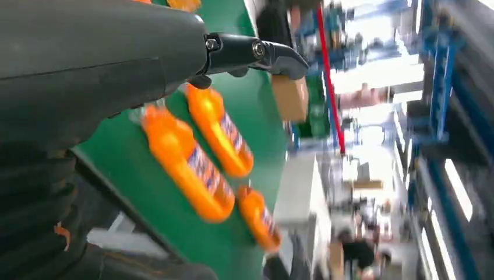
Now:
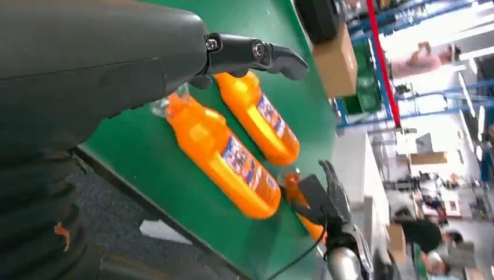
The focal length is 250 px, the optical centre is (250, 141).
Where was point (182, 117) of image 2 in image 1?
[156, 126]
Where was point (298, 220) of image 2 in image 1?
[247, 228]
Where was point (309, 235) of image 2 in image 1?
[257, 244]
